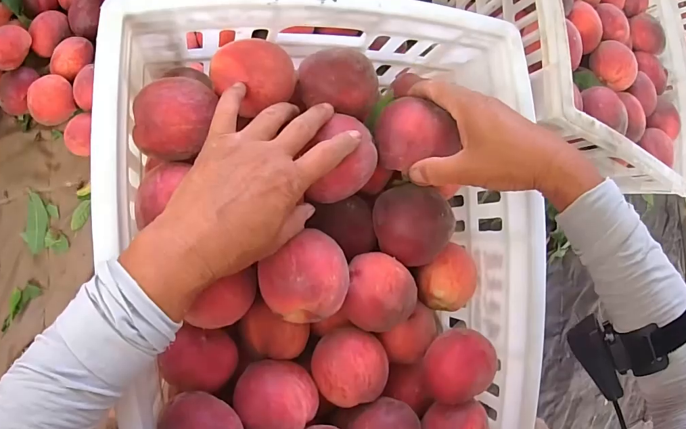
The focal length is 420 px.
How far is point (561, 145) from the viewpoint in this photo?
10.14 inches

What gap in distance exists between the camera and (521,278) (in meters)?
0.338

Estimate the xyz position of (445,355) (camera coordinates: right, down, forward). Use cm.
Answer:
(9.2, 12.1, 34.2)

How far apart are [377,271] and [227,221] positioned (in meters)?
0.140

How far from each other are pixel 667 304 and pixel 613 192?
3.34 inches

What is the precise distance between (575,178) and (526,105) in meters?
0.114

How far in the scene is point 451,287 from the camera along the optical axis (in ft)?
1.211

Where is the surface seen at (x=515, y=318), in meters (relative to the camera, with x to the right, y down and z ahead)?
(0.157, 0.089, 0.342)

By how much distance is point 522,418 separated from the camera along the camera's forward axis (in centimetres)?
32.1

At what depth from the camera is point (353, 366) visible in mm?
327

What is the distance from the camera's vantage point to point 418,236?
35.0 cm

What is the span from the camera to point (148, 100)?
0.892ft

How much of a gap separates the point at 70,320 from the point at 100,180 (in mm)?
93

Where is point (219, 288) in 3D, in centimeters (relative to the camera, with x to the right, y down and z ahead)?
(-9.0, 5.3, 29.2)

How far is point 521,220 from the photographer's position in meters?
0.337

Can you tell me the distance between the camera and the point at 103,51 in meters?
0.238

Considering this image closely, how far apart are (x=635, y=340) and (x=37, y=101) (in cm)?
67.3

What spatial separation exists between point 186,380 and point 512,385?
0.290 m
